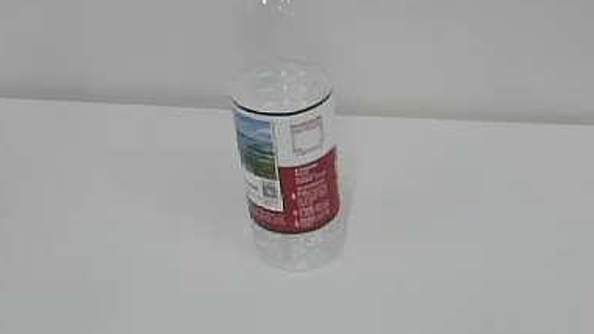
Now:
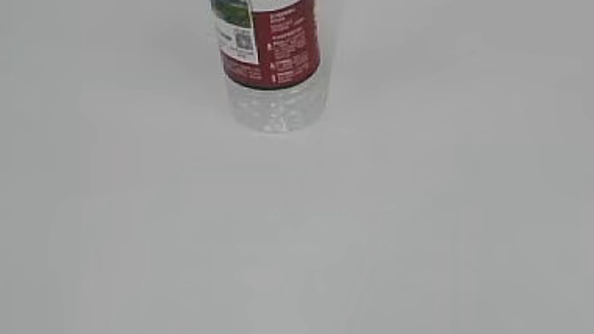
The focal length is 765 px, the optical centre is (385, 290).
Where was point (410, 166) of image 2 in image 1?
[424, 306]
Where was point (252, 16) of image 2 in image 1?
[278, 170]
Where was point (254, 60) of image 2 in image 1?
[278, 207]
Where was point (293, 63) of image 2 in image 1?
[315, 210]
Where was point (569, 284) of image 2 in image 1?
out of view
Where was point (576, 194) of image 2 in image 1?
out of view
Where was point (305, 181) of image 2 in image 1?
[323, 320]
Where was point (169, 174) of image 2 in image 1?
[194, 312]
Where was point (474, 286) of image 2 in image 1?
out of view
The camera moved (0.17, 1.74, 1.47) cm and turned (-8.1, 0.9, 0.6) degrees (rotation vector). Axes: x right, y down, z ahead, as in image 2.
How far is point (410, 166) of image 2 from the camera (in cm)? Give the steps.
Match in image 1: (424, 306)
Lens distortion: small
Corrected for the turn = (424, 306) rotated by (8.1, -0.9, -0.6) degrees = (412, 197)
Shift in y = 197 - 166 = 31 px
Pixels from centre = 197 - 290 = -93 px
Depth = (focal length * move down - pixels from centre * move ahead) / shift = (765 * 1.74 - (-93) * 1.47) / 31 = (1331.1 - (-136.71)) / 31 = 1467.81 / 31 = 47.3 cm
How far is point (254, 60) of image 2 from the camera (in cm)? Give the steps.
Match in image 1: (278, 207)
Lens distortion: small
Corrected for the turn = (278, 207) rotated by (8.1, -0.9, -0.6) degrees = (261, 96)
Shift in y = 96 - 60 = 36 px
Pixels from centre = 96 - 290 = -194 px
Depth = (focal length * move down - pixels from centre * move ahead) / shift = (765 * 1.74 - (-194) * 1.47) / 36 = (1331.1 - (-285.18)) / 36 = 1616.28 / 36 = 44.9 cm
